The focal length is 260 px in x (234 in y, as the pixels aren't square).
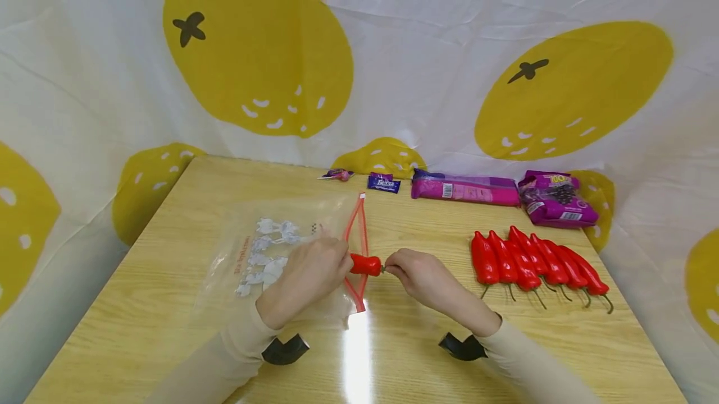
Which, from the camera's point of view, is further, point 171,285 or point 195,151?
point 195,151

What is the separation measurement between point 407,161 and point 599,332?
547 millimetres

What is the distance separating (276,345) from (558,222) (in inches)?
27.34

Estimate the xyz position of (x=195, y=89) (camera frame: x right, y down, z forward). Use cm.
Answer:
(-32.2, -24.2, 50.7)

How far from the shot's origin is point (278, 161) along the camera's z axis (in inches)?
26.11

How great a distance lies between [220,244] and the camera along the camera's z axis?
497 mm

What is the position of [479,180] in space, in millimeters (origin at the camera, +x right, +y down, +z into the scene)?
(313, -59, 684)

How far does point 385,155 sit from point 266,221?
0.330 metres

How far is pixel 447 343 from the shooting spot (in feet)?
1.223

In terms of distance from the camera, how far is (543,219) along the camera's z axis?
652 millimetres

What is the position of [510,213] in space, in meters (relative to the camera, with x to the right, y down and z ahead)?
(0.391, 0.038, 0.679)

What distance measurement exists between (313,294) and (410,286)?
14.0 cm

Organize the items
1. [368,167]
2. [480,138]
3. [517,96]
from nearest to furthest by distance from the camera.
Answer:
[517,96], [480,138], [368,167]

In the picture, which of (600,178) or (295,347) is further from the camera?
(600,178)

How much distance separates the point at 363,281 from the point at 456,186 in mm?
387

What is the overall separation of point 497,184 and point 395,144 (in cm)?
31.6

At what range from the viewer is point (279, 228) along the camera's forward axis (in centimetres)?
52.4

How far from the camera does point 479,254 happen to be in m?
0.555

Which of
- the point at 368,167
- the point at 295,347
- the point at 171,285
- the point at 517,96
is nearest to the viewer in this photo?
the point at 295,347

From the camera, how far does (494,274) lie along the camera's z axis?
0.517 meters

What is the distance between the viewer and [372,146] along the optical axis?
0.622 meters

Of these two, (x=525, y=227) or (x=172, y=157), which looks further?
(x=525, y=227)

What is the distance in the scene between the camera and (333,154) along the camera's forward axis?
2.095 ft
